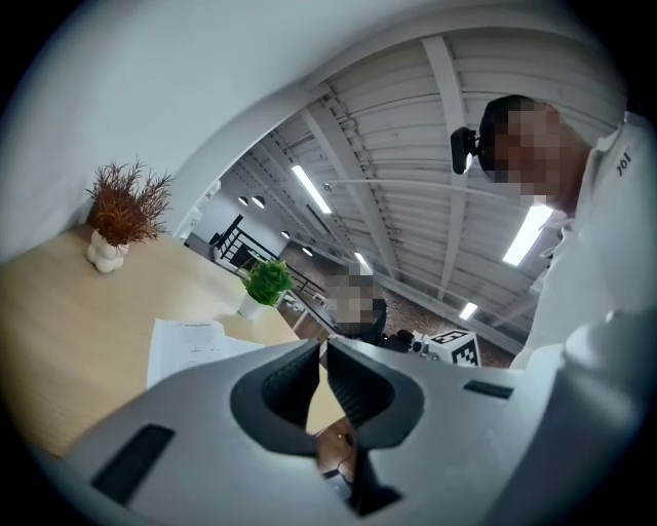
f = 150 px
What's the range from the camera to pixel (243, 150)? 110.3cm
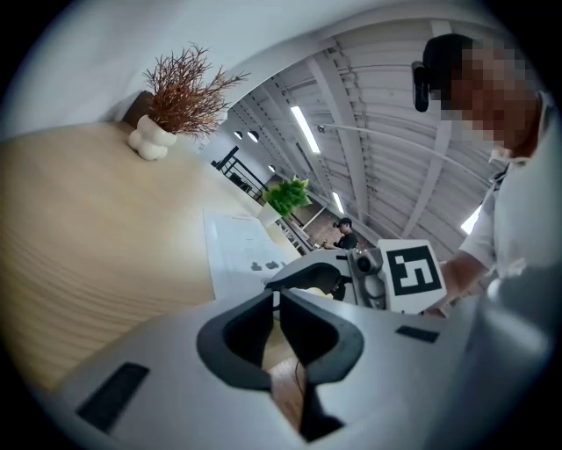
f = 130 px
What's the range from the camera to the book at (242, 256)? 24.1cm
